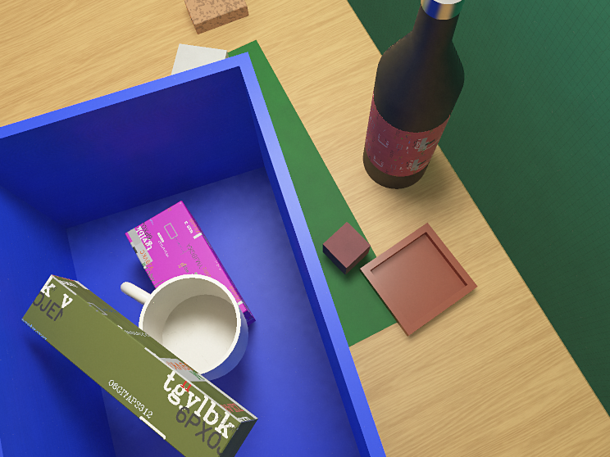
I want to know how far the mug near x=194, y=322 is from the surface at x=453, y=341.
10.9 inches
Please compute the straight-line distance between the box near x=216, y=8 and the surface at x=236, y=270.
13.0 inches
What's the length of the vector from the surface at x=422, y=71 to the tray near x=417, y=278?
10.0 inches
